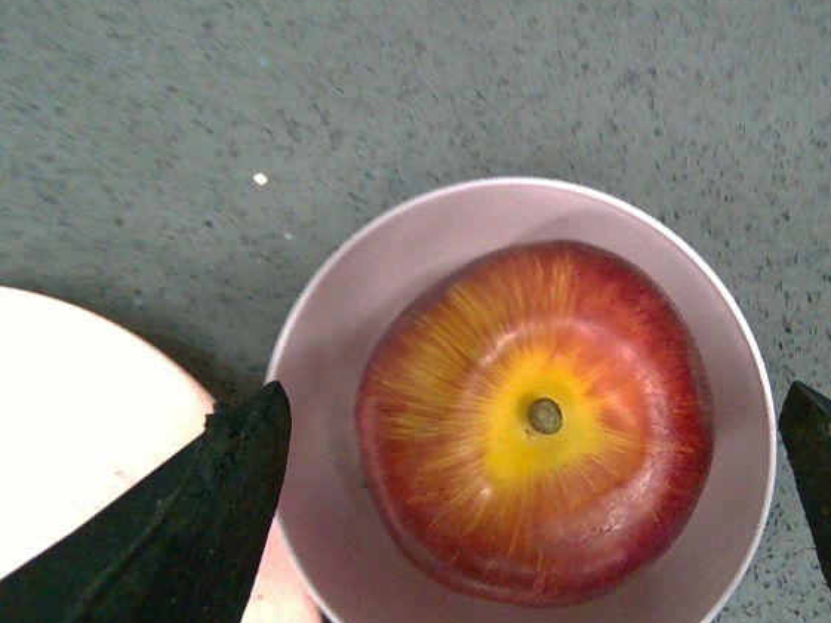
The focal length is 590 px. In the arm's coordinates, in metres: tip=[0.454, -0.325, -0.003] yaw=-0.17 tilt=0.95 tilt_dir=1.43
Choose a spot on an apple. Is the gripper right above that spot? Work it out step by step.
Apple: pixel (535, 426)
Spot straight below the gripper: (528, 415)
Offset right in the picture ≈ 0.001 m
Offset up in the picture ≈ -0.002 m
Picture right, in the arm's axes = (cos(yaw), sin(yaw)) = (cos(-0.17), sin(-0.17)) = (0.986, -0.169)
Picture up, in the arm's axes = (-sin(yaw), cos(yaw)) = (0.169, 0.986)
Move = offset right * picture right + offset up * picture up = 0.001 * (0.986, -0.169) + (-0.002) * (0.169, 0.986) = (0.001, -0.002) m
Goal = tip + move = (0.454, -0.325) + (0.001, -0.002) = (0.455, -0.327) m
Length of the move = sqrt(0.001^2 + (-0.002)^2) = 0.002 m
Lined up (within 0.02 m)? 0.002 < 0.02, so yes
